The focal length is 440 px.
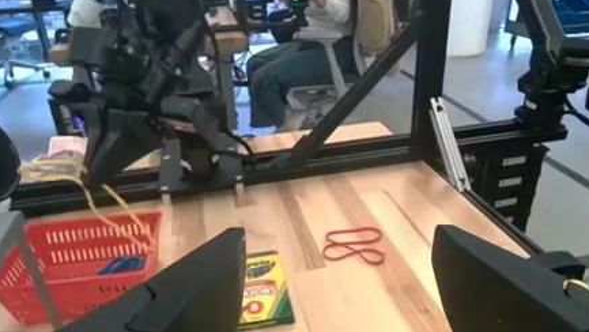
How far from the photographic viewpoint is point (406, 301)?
1.471 feet

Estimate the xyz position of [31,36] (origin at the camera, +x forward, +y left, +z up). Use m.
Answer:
(3.833, 2.267, 1.121)

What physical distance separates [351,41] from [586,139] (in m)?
1.702

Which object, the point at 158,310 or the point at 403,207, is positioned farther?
the point at 403,207

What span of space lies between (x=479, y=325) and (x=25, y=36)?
4.566 m

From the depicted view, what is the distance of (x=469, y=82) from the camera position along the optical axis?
141.59 inches

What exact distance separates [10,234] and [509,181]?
29.46 inches

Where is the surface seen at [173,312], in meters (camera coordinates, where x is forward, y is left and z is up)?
(0.064, 0.018, -0.021)

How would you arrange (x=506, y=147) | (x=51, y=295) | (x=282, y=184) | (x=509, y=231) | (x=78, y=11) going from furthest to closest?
(x=78, y=11) > (x=506, y=147) > (x=282, y=184) > (x=509, y=231) > (x=51, y=295)

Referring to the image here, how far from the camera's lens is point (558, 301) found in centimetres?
6.6

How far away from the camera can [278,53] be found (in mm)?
2507

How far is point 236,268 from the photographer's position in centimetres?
9.2

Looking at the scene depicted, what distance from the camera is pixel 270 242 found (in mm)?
551

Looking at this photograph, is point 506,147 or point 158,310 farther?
point 506,147

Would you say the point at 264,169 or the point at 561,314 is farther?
the point at 264,169

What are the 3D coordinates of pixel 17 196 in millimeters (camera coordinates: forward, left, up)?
(650, 407, -45)

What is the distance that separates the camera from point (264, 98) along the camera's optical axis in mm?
2541

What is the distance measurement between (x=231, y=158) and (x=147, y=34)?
30.8 cm

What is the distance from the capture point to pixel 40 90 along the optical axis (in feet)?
13.032

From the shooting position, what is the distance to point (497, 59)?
13.771ft

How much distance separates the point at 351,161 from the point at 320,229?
175 millimetres

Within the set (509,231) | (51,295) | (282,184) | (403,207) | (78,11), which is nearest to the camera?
(51,295)

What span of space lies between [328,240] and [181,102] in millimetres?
262
